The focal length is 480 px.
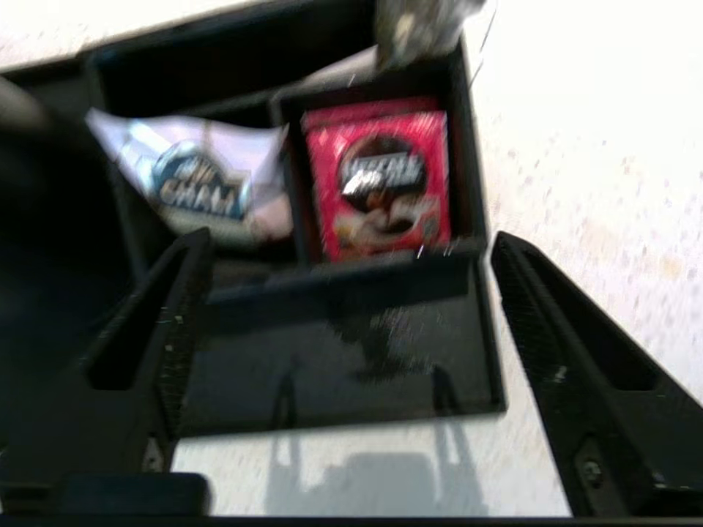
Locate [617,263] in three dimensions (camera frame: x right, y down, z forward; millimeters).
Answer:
(146, 0, 273)

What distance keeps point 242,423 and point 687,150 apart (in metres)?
0.294

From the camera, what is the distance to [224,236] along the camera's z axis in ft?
0.767

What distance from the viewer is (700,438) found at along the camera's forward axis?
7.3cm

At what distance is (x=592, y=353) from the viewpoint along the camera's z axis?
0.302 ft

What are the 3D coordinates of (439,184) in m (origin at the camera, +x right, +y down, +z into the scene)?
(0.041, -0.037, 0.230)

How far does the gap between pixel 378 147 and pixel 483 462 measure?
18.5cm

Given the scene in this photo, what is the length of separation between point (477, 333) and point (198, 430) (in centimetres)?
17.5

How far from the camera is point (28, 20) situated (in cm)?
30.5

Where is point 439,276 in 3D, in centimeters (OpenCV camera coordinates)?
(4.8, 0.7, 27.1)

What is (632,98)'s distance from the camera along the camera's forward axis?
27.4cm

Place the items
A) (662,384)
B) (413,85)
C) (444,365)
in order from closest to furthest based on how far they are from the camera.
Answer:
1. (662,384)
2. (413,85)
3. (444,365)

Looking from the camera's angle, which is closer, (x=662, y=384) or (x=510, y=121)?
(x=662, y=384)

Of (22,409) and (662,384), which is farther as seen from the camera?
(22,409)

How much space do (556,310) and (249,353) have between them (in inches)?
8.37

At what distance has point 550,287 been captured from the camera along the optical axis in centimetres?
10.6

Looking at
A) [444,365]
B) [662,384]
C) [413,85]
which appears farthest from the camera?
[444,365]

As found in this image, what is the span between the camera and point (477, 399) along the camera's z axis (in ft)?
0.886

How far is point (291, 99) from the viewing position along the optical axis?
207 mm

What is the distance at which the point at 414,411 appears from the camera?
27.3 cm

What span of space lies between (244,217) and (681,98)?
0.245 meters

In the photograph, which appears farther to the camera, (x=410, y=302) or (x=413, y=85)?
(x=410, y=302)

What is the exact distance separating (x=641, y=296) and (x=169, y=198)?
0.255m
